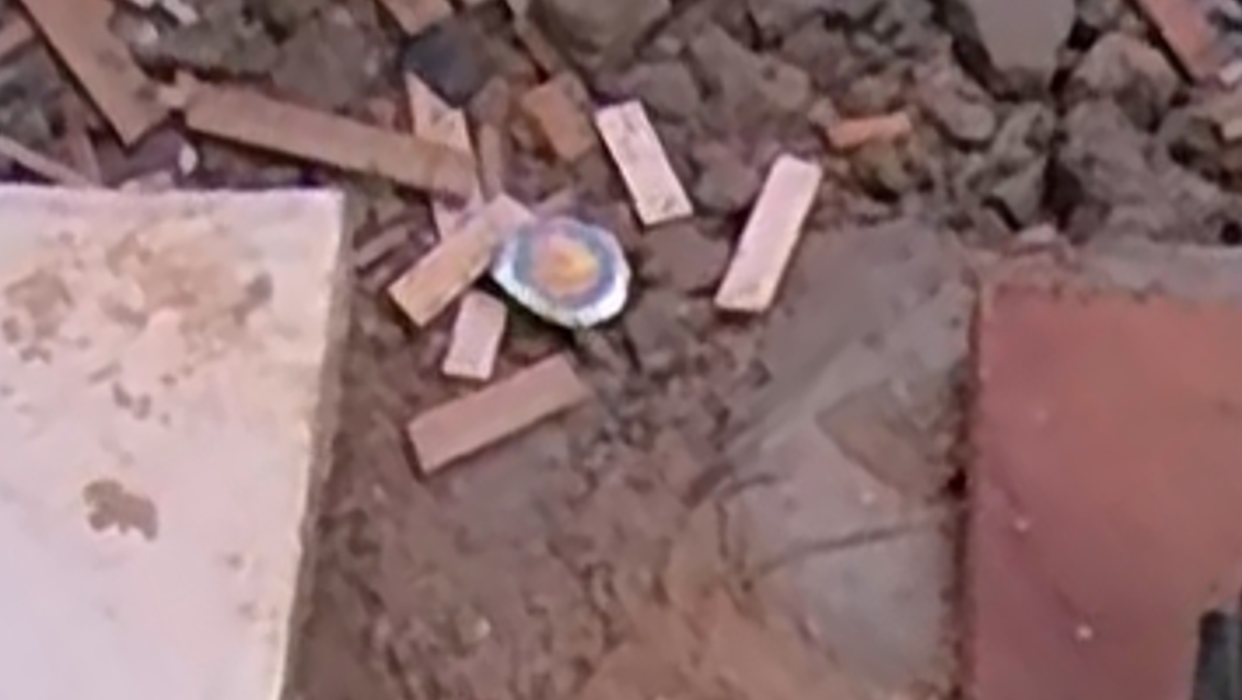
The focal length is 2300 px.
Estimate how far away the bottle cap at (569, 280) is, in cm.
70.1
